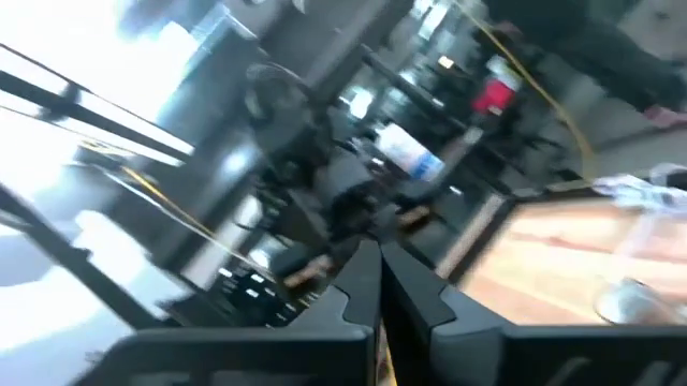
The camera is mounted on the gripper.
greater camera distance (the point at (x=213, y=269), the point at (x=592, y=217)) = the point at (x=213, y=269)
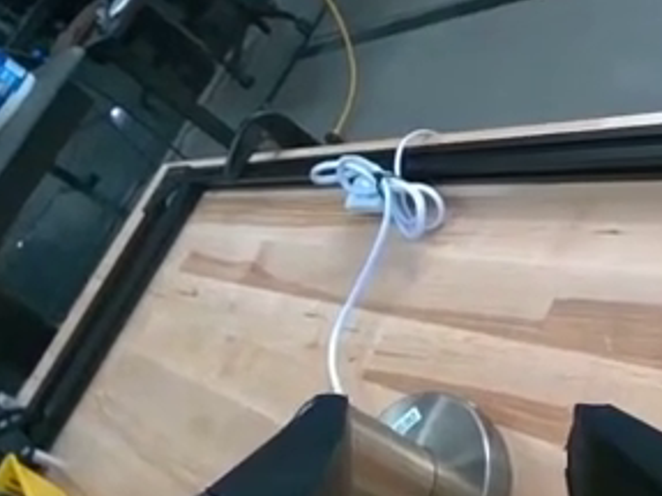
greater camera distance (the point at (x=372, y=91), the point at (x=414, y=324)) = the point at (x=372, y=91)
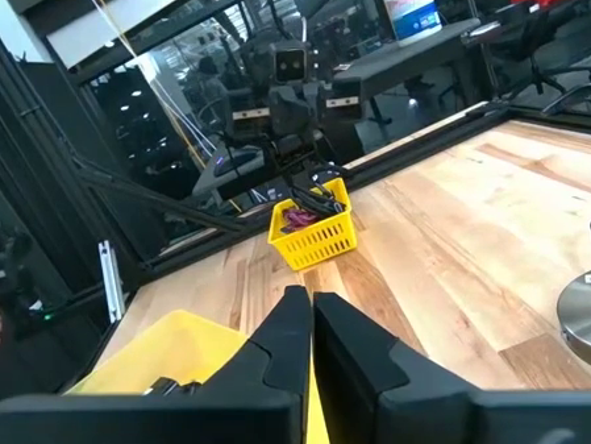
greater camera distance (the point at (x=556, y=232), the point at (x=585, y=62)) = the point at (x=585, y=62)
